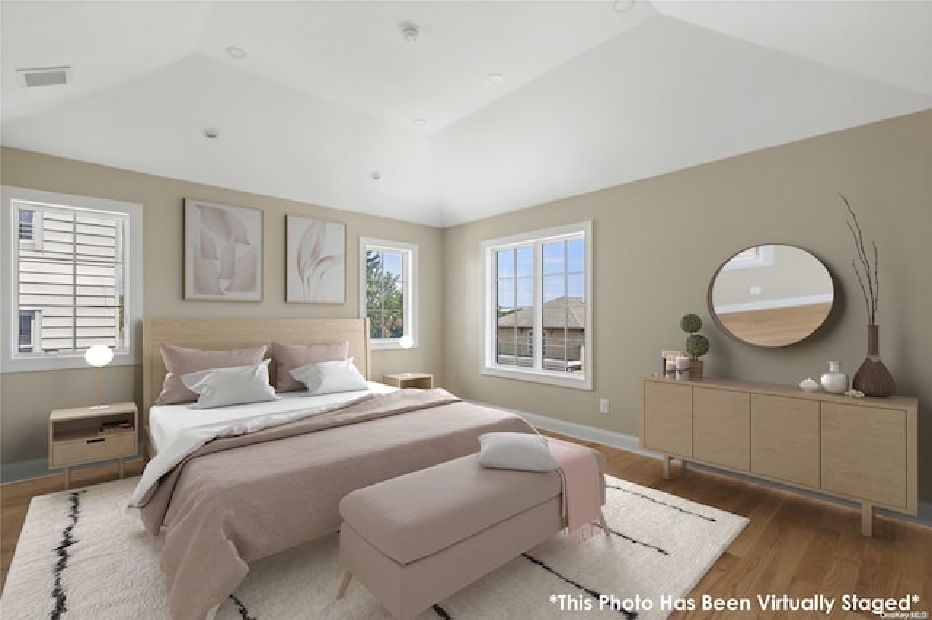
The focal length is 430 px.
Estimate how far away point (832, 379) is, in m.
2.591
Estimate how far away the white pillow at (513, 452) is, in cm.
207.0
